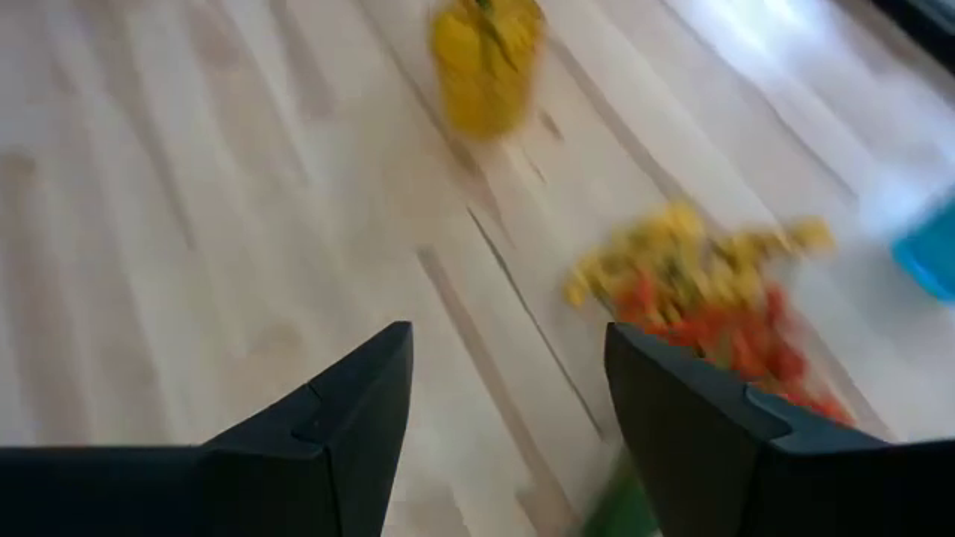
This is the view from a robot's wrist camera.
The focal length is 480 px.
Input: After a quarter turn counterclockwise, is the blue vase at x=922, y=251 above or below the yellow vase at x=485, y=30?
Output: above
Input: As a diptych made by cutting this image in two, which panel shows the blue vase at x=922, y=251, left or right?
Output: right
